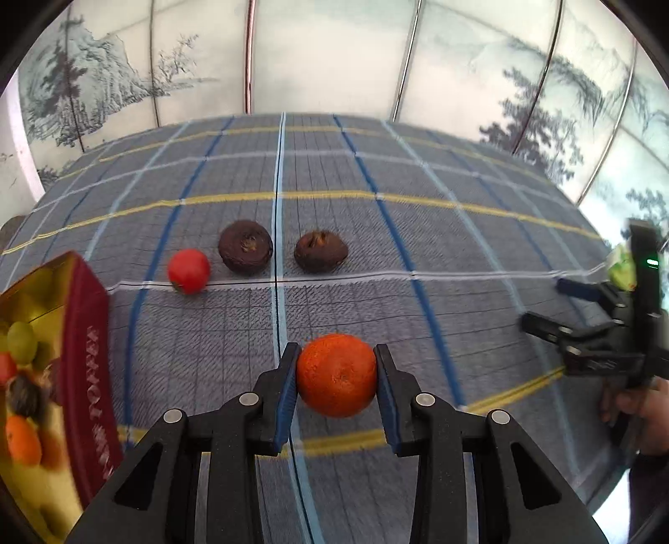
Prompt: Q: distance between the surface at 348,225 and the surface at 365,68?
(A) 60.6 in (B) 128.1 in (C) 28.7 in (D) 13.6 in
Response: C

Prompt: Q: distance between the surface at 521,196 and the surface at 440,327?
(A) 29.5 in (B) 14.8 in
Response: B

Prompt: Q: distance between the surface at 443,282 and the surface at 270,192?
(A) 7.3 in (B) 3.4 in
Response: A

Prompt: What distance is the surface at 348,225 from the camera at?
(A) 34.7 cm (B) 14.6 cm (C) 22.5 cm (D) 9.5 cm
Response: C

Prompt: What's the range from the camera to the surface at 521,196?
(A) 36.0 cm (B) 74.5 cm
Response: A

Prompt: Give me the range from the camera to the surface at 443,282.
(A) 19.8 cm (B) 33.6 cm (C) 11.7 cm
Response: A

